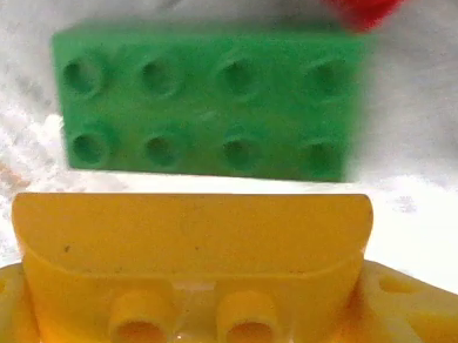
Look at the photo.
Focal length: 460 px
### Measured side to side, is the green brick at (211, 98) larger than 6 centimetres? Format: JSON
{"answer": false}

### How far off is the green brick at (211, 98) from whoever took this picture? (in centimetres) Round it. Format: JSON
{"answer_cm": 10}

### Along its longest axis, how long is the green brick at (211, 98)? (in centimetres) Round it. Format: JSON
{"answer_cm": 6}

